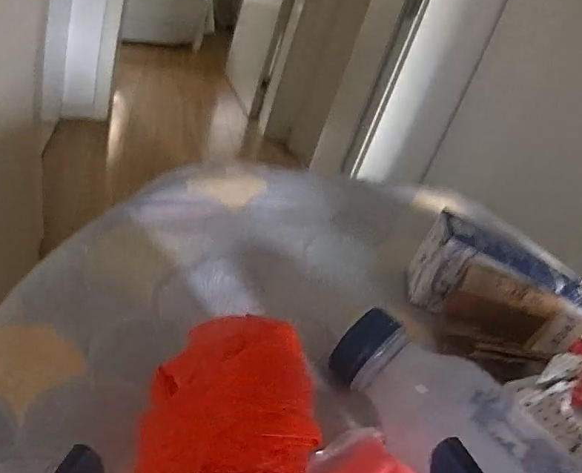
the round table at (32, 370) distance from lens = 0.17 meters.
